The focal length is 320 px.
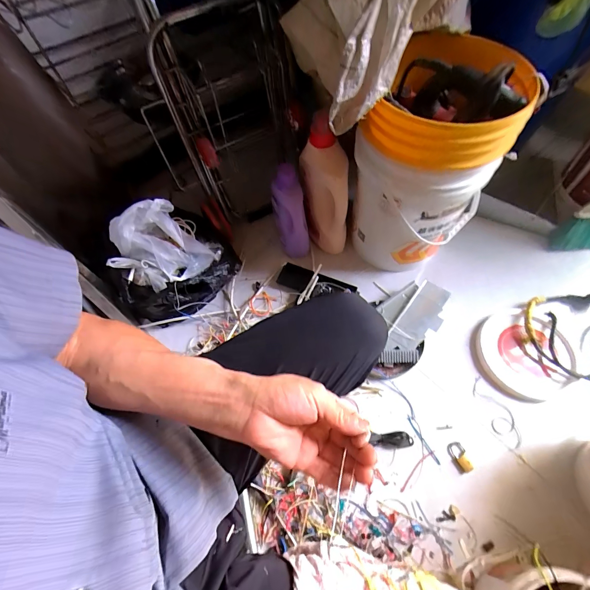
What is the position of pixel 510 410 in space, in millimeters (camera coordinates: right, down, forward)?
(493, 265, 736)

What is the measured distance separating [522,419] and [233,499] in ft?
2.213

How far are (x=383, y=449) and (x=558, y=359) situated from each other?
1.549ft

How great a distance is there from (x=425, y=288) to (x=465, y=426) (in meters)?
0.343

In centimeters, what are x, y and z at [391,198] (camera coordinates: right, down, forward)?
(21.5, -21.5, 72.1)

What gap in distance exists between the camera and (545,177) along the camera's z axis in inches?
44.51

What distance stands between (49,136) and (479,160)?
2.879 ft

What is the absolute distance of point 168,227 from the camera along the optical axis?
76.2 centimetres

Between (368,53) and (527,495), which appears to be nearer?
(368,53)

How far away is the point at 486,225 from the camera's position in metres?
0.962

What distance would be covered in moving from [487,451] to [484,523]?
0.133 m

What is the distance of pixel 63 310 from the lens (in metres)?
0.314

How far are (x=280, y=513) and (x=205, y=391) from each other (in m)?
0.491

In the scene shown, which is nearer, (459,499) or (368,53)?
(368,53)

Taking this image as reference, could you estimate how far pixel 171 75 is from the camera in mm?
691

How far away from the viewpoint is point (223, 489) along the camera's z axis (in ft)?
1.243

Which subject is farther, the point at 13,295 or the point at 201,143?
the point at 201,143

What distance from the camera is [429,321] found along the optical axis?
81.8 centimetres

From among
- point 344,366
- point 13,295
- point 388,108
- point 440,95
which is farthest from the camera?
point 440,95

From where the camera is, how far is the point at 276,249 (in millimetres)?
1028

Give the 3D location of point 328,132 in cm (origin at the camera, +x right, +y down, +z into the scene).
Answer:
(7.3, -35.8, 70.9)

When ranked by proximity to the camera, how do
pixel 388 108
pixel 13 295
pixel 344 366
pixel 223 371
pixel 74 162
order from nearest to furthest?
pixel 13 295 → pixel 223 371 → pixel 344 366 → pixel 388 108 → pixel 74 162

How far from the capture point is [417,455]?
0.703 m
